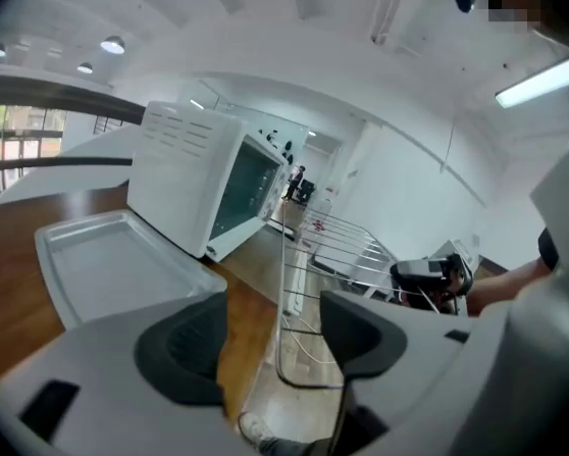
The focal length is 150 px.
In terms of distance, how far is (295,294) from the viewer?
321 millimetres

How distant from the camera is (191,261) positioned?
0.243 m

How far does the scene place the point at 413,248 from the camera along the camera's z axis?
6.104ft

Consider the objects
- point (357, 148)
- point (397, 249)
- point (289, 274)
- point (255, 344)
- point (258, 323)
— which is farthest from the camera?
point (357, 148)

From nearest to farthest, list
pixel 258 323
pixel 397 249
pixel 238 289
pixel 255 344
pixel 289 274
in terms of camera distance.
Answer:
pixel 255 344 < pixel 258 323 < pixel 238 289 < pixel 289 274 < pixel 397 249

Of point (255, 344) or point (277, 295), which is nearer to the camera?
point (255, 344)

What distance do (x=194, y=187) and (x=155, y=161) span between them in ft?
0.361

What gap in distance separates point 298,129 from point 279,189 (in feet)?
12.078

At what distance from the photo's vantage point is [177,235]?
0.245 metres

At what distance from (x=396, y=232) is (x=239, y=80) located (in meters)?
3.343

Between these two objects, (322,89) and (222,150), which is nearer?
(222,150)

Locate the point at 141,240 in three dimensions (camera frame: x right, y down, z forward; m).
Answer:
(-0.276, 0.028, 0.230)

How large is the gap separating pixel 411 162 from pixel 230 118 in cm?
233.5

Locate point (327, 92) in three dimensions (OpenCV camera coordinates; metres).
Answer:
(0.574, -1.691, 1.505)

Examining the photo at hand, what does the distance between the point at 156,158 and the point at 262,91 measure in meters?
4.339

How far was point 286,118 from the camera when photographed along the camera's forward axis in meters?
3.269

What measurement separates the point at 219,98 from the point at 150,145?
4513mm

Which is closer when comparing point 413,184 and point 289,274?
point 289,274

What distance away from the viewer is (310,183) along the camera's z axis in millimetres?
5859

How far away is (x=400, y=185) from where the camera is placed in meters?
1.698

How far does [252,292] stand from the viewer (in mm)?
275

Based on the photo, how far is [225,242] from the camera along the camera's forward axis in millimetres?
333

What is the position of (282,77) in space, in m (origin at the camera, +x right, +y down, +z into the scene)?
(0.012, -2.012, 1.527)
